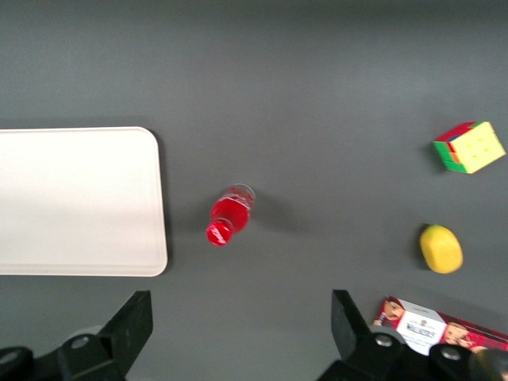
(1) To keep a tool well away from the coke bottle @ (x=228, y=217), on which side of the whole yellow fruit @ (x=440, y=248) should it wait, left or right in the image?
Solution: right
(2) If the whole yellow fruit @ (x=440, y=248) were spun around to face directly away from the coke bottle @ (x=228, y=217), which side of the picture would it be facing, right or left?
Solution: right
